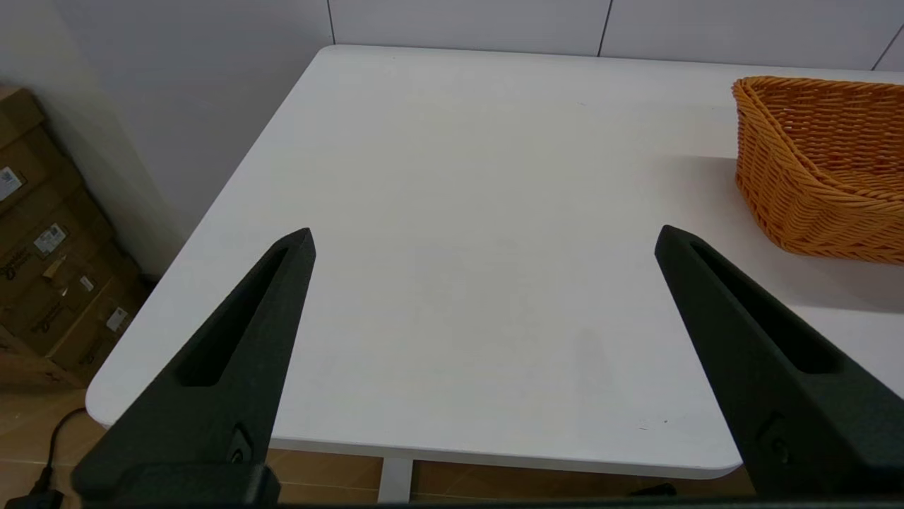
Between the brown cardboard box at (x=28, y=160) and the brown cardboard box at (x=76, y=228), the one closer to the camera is the brown cardboard box at (x=28, y=160).
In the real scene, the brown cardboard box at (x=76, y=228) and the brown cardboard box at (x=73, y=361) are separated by 29.0 centimeters, point to point.
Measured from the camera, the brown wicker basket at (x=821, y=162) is 47.8 centimeters away.
